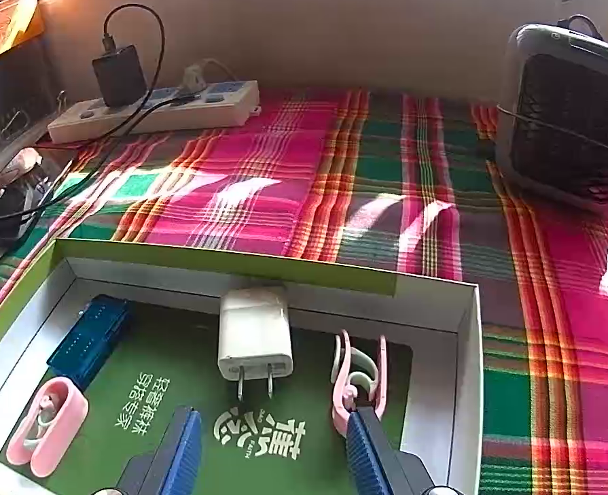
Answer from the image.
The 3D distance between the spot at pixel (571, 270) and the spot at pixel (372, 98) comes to 30 cm.
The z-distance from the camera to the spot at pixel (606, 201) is 26 cm.
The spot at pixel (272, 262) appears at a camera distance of 20 cm.
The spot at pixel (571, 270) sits 23 cm from the camera.
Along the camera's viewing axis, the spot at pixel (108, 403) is 18 cm out.
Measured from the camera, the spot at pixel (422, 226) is 27 cm away.
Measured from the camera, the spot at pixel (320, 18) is 44 cm away.
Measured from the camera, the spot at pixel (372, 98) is 45 cm away.
